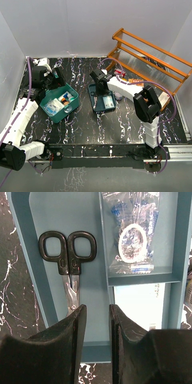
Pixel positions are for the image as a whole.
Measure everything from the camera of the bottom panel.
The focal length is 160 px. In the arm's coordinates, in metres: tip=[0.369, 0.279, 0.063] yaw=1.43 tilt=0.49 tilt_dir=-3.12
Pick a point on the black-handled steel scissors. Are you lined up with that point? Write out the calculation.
Black-handled steel scissors: at (68, 264)
Going straight down, the gripper lands at: (101, 288)
Offset right in the picture ≈ -0.036 m
Offset up in the picture ≈ 0.031 m
Picture right, in the arm's axes = (cos(yaw), sin(yaw)) = (cos(1.43), sin(1.43)) = (0.140, 0.990)
Picture up, in the arm's axes = (-sin(yaw), cos(yaw)) = (-0.990, 0.140)
Move = offset right * picture right + offset up * picture up = -0.036 * (0.140, 0.990) + 0.031 * (-0.990, 0.140) = (-0.036, -0.031) m
New position = tip + move = (0.369, 0.279) + (-0.036, -0.031) = (0.333, 0.248) m
Length of the move = sqrt((-0.036)^2 + (-0.031)^2) = 0.048 m
Lined up (within 0.02 m)? 0.048 >= 0.02, so no
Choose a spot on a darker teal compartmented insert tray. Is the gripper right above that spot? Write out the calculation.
Darker teal compartmented insert tray: at (58, 216)
Going straight down, the gripper lands at: (101, 288)
Offset right in the picture ≈ -0.044 m
Offset up in the picture ≈ 0.081 m
Picture right, in the arm's axes = (cos(yaw), sin(yaw)) = (cos(1.43), sin(1.43)) = (0.140, 0.990)
Picture up, in the arm's axes = (-sin(yaw), cos(yaw)) = (-0.990, 0.140)
Move = offset right * picture right + offset up * picture up = -0.044 * (0.140, 0.990) + 0.081 * (-0.990, 0.140) = (-0.086, -0.032) m
New position = tip + move = (0.369, 0.279) + (-0.086, -0.032) = (0.283, 0.247) m
Length of the move = sqrt((-0.086)^2 + (-0.032)^2) = 0.092 m
Lined up (within 0.02 m)? 0.092 >= 0.02, so no
